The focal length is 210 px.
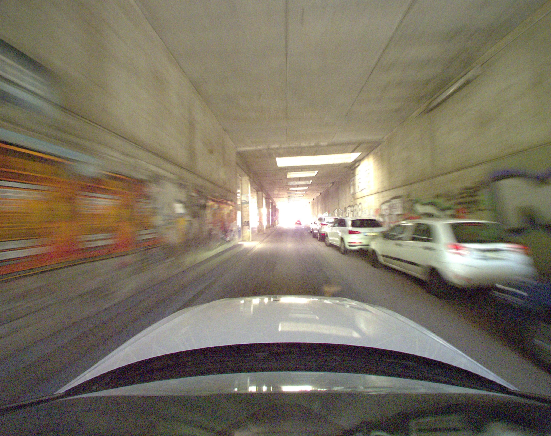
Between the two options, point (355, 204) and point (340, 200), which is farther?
point (340, 200)

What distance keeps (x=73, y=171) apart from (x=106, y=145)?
0.68 metres

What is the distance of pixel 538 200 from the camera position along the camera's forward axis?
154 inches

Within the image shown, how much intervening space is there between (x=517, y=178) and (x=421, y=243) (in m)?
2.34

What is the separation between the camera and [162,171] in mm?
4027

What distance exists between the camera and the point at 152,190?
3733 millimetres

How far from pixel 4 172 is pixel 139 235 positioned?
1742 mm

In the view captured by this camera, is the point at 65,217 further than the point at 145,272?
No

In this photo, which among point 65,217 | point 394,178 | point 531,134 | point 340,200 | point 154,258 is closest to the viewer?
point 65,217

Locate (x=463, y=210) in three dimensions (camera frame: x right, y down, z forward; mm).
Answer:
(4987, -177, 5575)

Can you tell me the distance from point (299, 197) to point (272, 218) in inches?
221

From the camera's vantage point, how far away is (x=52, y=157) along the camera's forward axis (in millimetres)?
2098

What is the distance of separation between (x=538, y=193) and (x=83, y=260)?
7.42m

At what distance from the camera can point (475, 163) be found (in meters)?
5.20

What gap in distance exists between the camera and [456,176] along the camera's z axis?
5.77m

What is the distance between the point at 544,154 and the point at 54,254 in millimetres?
7571

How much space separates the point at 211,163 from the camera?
674 centimetres

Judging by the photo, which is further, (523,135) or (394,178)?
(394,178)

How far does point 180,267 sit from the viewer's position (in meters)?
4.65

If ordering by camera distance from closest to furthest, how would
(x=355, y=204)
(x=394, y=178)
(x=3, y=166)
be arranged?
(x=3, y=166) < (x=394, y=178) < (x=355, y=204)

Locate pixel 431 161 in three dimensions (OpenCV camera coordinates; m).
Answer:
(4.97, -1.78, 6.72)

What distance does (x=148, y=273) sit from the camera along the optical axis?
353 centimetres

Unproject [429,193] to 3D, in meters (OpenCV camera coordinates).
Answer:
(5.02, -0.76, 6.87)
